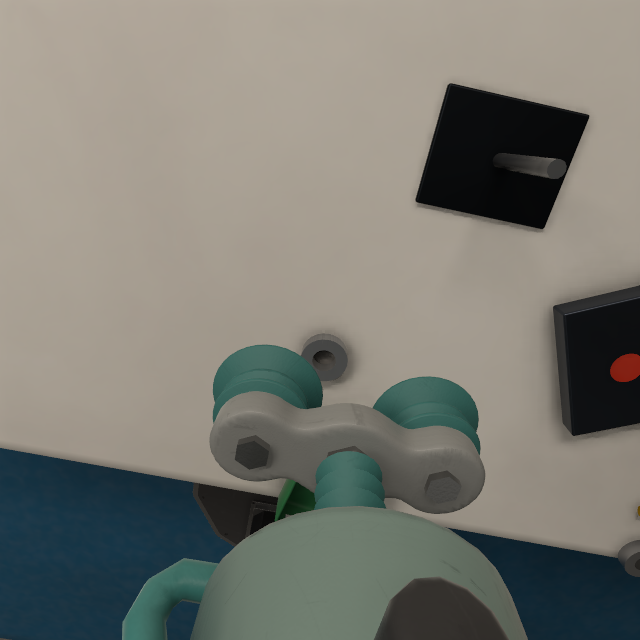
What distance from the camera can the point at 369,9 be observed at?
0.278 meters

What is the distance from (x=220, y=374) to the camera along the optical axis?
0.126m

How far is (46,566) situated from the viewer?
5.214ft

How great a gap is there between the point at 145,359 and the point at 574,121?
0.381 metres

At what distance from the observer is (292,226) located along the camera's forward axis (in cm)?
33.4

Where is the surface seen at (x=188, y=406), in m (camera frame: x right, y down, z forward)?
(-0.122, 0.080, 0.403)

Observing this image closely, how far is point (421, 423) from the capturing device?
11.5 cm

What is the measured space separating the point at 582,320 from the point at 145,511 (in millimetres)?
1525

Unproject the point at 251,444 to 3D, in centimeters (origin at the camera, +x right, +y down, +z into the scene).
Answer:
(-1.6, 3.0, 10.3)

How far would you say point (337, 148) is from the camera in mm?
311

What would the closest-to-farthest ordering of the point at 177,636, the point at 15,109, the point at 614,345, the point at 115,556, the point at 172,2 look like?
1. the point at 172,2
2. the point at 15,109
3. the point at 614,345
4. the point at 115,556
5. the point at 177,636

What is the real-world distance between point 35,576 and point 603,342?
6.673 feet

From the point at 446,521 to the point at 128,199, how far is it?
0.426 metres

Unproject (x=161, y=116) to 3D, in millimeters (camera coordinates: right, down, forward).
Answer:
(-112, -144, 307)

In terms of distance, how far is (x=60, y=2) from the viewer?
282 millimetres

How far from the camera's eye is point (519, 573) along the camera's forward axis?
152.2cm

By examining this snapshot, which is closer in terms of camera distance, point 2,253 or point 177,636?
point 2,253

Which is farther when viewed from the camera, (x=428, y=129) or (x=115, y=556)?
(x=115, y=556)

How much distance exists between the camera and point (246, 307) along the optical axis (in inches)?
14.25

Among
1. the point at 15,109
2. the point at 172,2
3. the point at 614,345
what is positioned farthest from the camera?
the point at 614,345

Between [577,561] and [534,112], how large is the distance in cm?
170.8

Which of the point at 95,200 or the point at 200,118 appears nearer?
the point at 200,118

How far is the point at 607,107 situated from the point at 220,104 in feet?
0.872
